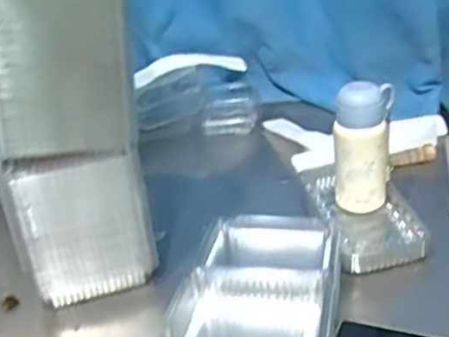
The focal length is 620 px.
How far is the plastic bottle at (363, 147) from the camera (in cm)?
90.3
